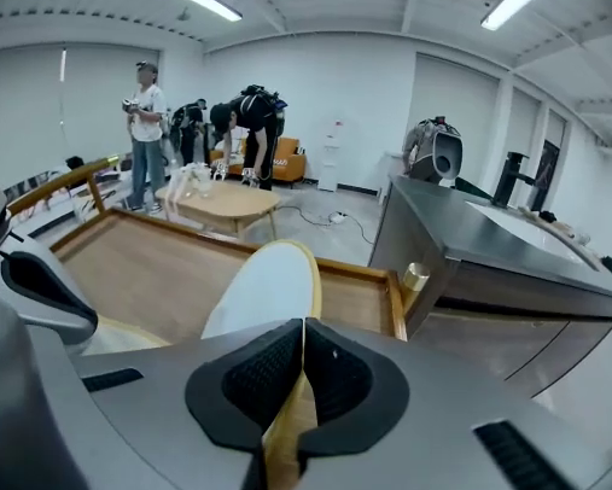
Work out how far the point at <312, 93> is from the camera's viewpoint. [cm] 240 cm
What depth does the camera see the point at <225, 69> at, in cm? 244 cm
How far off is the point at <347, 188> from whoever took this picture, in cm? 302 cm
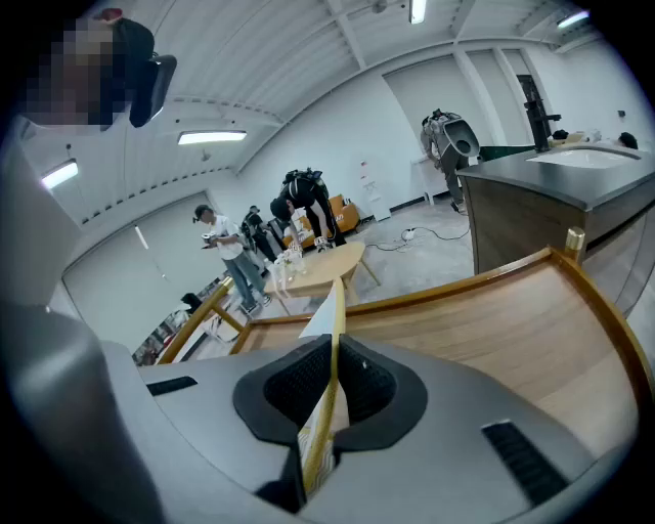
Work out how far the point at <326, 255> is from the camera's viewpoint. [cm] 124 cm
What depth does the camera see the point at <226, 185> at, in cm? 310 cm
How far off is the point at <393, 325> from whoever took this picture, in cm? 20 cm
